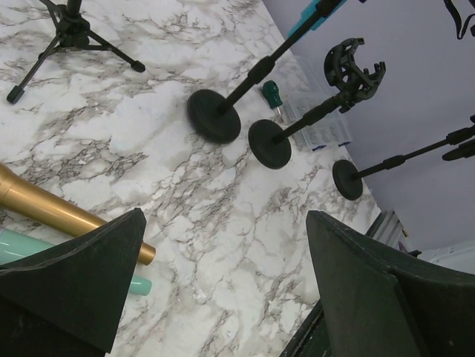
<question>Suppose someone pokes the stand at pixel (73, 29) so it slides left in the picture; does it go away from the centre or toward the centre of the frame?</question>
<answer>Away from the centre</answer>
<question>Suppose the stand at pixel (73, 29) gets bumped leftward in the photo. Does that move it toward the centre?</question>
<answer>No</answer>
